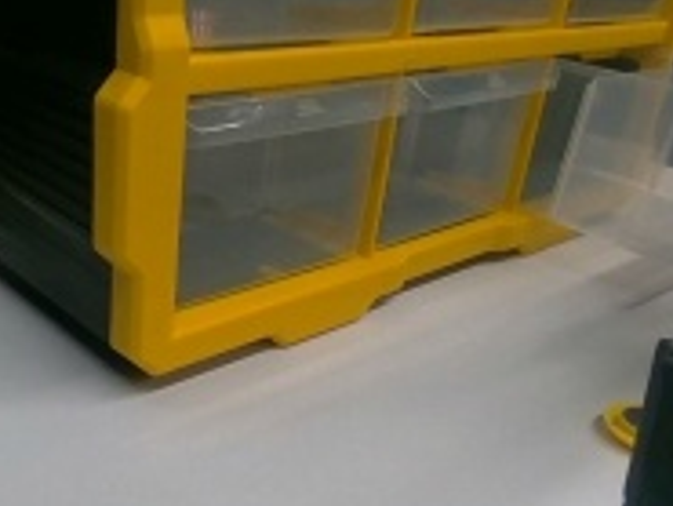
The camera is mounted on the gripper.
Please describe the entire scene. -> A storage cabinet with a yellow front frame, a dark body and translucent drawers stands on a plain white surface. The drawer at the lower right is pulled open, while the two beside it are closed. A dark object and a small yellow item are partly visible near the lower right edge.
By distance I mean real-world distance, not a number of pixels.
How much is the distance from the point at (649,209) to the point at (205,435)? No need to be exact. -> 10 inches.
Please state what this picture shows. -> The picture shows the lower part of a yellow-framed storage cabinet with clear plastic drawers, standing on a white surface.
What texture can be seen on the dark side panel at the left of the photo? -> Parallel horizontal ridges
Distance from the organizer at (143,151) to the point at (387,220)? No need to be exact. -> 6 inches.
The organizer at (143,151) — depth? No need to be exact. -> 10 inches.
